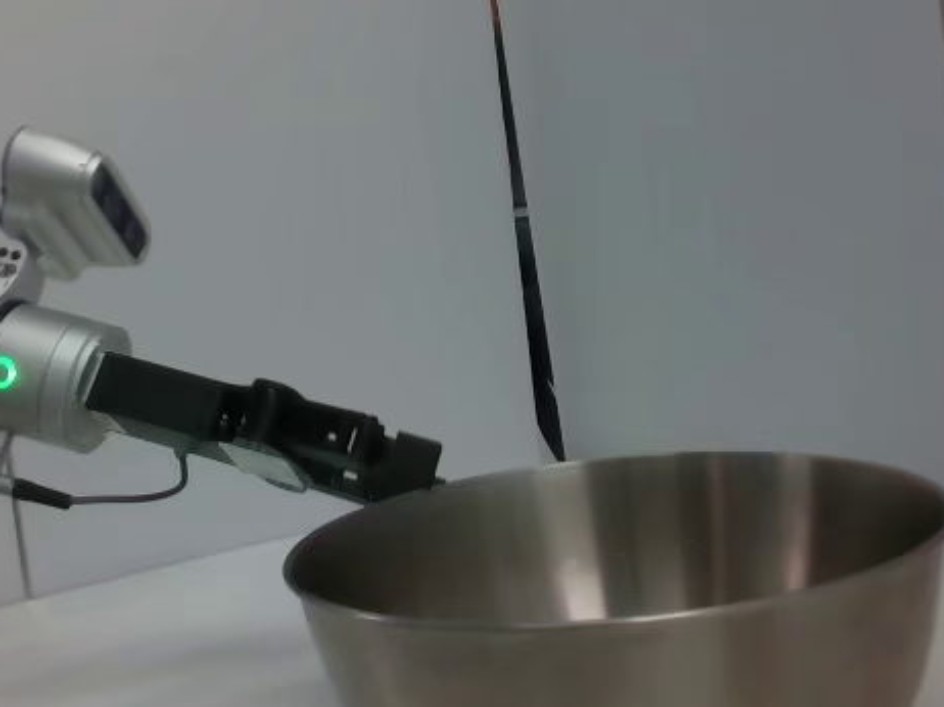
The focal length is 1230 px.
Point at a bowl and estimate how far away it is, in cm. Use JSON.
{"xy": [687, 634], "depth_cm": 32.1}
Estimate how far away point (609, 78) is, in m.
0.855
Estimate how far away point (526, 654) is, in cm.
33.1
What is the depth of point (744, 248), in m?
0.776
